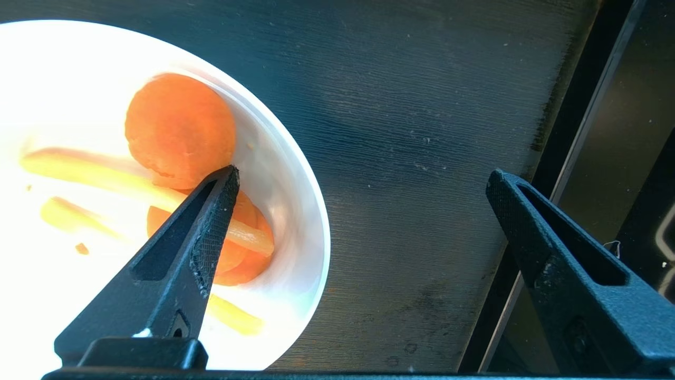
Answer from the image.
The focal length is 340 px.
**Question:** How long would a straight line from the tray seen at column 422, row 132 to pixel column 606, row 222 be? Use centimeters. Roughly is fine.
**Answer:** 11 centimeters.

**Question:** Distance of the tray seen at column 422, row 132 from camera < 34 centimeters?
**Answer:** Yes.

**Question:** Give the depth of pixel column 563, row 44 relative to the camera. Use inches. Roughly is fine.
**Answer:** 5 inches.

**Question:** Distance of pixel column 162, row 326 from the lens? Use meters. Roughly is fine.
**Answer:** 0.07 meters.

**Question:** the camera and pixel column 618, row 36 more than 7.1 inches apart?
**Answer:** No.

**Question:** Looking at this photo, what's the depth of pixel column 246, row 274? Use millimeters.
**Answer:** 134 millimeters.

